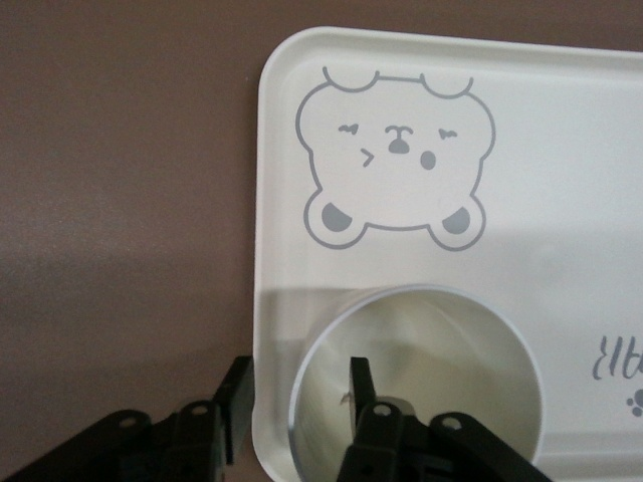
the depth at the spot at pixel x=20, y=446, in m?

0.179 m

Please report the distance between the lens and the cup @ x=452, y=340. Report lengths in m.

0.183 m

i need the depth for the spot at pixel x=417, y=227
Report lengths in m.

0.199 m

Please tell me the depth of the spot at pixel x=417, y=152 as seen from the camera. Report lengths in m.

0.199 m

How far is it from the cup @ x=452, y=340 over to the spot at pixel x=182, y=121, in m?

0.167 m

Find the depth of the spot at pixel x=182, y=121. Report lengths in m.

0.189 m

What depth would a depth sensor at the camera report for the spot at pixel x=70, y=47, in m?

0.183 m

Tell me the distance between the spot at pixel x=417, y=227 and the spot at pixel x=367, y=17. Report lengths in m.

0.111 m

